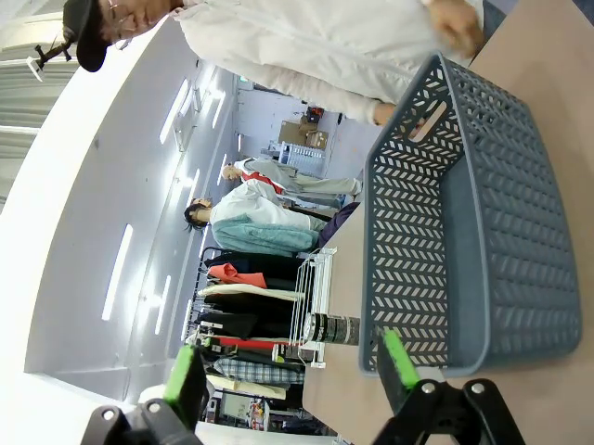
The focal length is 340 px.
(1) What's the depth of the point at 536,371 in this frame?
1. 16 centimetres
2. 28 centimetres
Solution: 2
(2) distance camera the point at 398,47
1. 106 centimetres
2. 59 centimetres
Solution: 2
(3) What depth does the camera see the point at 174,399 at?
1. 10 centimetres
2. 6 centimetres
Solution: 1
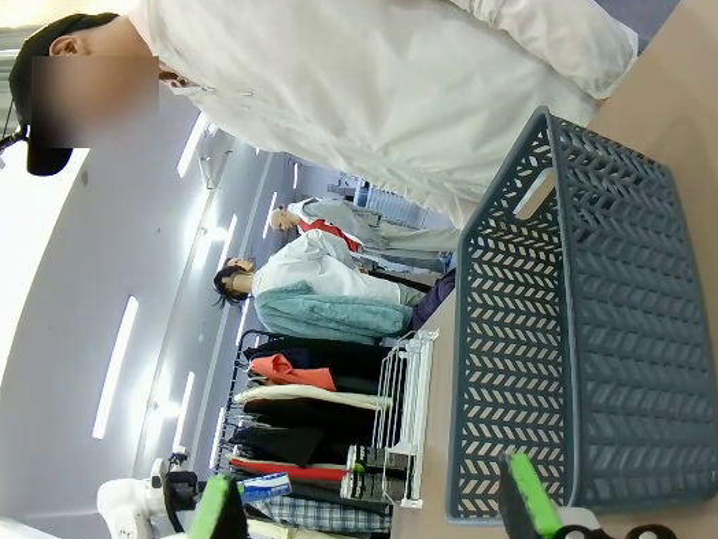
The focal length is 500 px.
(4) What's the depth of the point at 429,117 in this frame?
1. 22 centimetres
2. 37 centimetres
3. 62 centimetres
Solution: 3
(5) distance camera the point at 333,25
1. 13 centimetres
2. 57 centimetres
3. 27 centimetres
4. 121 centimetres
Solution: 2
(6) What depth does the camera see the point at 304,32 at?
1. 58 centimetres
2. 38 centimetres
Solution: 1
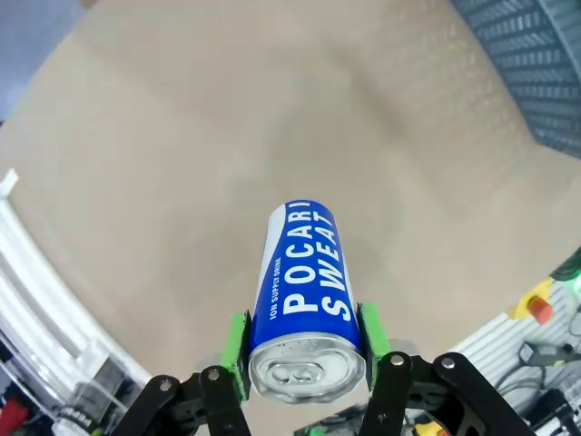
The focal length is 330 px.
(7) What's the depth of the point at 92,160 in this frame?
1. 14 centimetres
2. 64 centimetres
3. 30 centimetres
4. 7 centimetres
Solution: 3
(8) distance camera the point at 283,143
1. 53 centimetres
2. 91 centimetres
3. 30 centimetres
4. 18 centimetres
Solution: 3
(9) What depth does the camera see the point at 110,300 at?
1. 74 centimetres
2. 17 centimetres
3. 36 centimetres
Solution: 3
